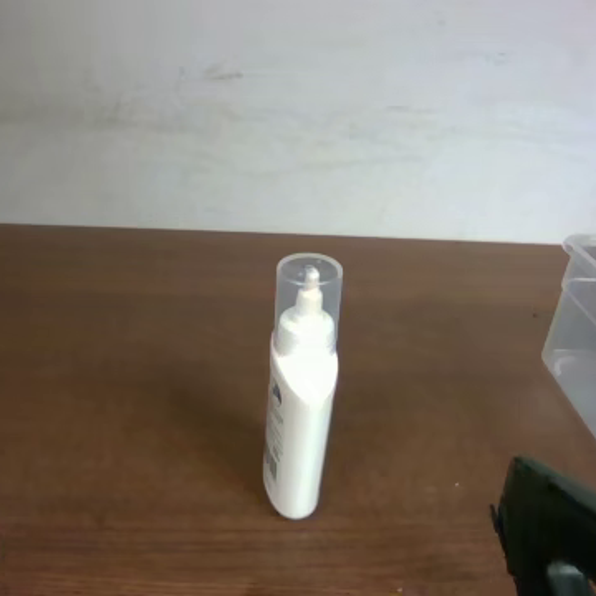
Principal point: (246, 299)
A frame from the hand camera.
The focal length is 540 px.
Q: Estimate the camera-relative 3D coordinates of the bottle. Units: cm. Axes: x right, y down, z forward.
A: (2.7, 2.7, 24.5)
